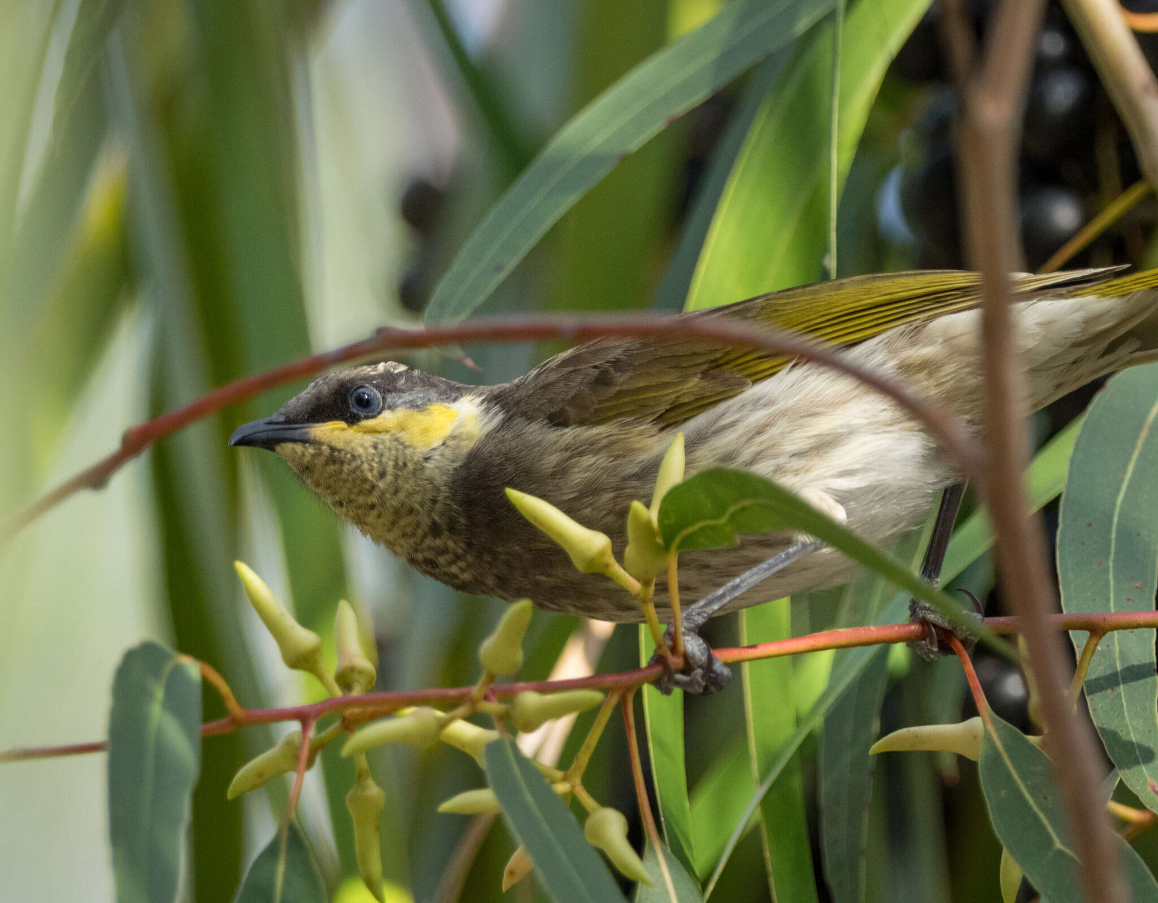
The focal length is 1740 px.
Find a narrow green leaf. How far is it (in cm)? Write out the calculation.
Position in the image: (774, 509)
Edge pixels: (669, 492), (1006, 645)
Span in the image = sqrt((1006 - 669)**2 + (645 - 492)**2) = 370 px
True span ~ 5.8 cm
Distance from the camera = focal length * true span / span in the image = 1740 * 5.8 / 370 = 27.3 cm
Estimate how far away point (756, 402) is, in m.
0.40
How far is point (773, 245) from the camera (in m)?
0.39
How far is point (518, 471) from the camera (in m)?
0.40
